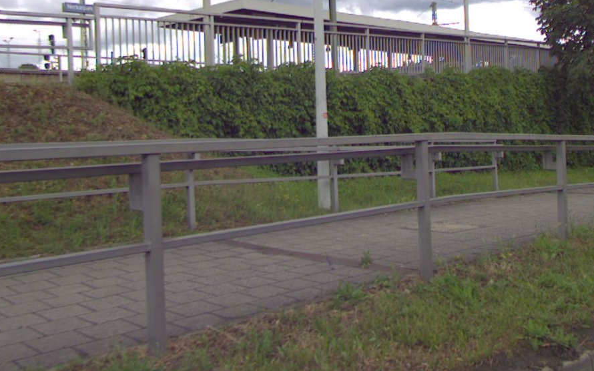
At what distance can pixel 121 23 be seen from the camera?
1081 cm

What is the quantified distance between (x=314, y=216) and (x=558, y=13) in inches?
579

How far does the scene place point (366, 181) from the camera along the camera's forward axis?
42.0ft

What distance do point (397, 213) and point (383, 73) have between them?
6.44 meters

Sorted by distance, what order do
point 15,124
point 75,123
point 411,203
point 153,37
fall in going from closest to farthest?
point 15,124, point 75,123, point 411,203, point 153,37

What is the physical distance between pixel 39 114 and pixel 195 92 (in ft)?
9.76

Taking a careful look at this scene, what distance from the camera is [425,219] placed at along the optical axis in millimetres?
8601

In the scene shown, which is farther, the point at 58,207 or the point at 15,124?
the point at 15,124

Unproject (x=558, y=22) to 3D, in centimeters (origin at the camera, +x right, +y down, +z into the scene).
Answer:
(800, -479, 1984)

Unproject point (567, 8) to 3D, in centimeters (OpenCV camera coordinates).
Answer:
(827, -519, 1983)

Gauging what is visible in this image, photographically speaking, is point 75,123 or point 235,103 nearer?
point 75,123

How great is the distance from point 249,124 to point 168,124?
1.76 metres

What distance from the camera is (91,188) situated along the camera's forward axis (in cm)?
774

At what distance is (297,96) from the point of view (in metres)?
12.8

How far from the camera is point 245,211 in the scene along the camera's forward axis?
847cm

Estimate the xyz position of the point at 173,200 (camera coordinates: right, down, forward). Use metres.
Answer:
(-1.49, 0.17, 8.04)

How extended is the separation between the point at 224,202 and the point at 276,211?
2.28ft

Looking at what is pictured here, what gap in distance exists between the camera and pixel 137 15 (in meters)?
10.9

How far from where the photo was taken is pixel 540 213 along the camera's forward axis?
9.07 m

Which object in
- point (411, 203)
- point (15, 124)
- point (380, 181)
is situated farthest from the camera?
point (380, 181)

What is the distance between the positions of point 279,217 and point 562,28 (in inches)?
589

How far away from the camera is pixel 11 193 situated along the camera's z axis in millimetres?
7111

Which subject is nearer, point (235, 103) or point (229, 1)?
point (235, 103)
